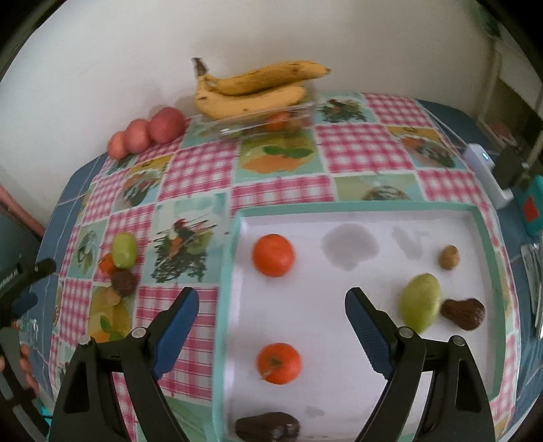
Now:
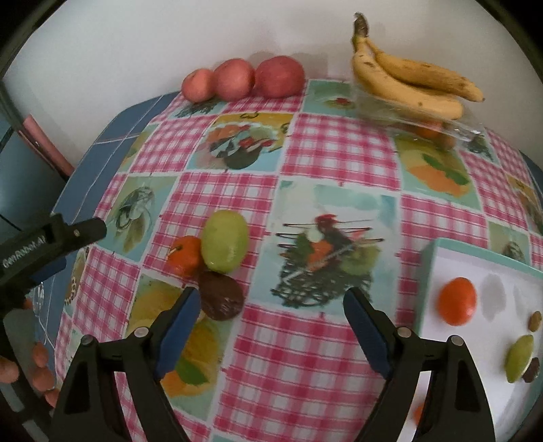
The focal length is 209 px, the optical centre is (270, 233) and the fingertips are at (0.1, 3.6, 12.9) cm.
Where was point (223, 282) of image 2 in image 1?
[121, 273]
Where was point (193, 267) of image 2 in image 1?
[110, 270]
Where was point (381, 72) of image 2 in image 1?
[212, 100]
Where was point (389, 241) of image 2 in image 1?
[220, 225]
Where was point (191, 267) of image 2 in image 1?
[110, 270]
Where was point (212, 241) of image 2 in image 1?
[114, 251]
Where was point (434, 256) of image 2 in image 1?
[241, 225]
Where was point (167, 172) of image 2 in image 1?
[102, 218]
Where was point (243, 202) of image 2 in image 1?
[139, 225]
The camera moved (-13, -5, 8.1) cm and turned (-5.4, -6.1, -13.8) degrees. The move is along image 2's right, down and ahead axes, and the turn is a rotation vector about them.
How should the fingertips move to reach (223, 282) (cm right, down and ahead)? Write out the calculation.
Same point in image 1: (121, 273)
Lens distortion: too large to triangulate
Estimated depth: about 14.4 cm
Right of the camera: about -3.4 cm
Down from the camera: about 3.5 cm
Offset = (right, down, depth) - fingertips = (-3.4, 3.5, 14.4) - (0.1, 3.6, 12.9) = (-3.5, -0.1, 1.5) cm
Between the fingers? maybe
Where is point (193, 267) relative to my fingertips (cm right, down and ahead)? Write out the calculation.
Same point in image 1: (110, 270)
Lens distortion: too large to triangulate
Estimated depth: about 15.8 cm
Right of the camera: about -6.2 cm
Down from the camera: about 2.7 cm
Offset = (right, down, depth) - fingertips = (-6.2, 2.7, 15.8) - (0.1, 3.6, 12.9) = (-6.3, -0.9, 2.9) cm
Between the fingers? no
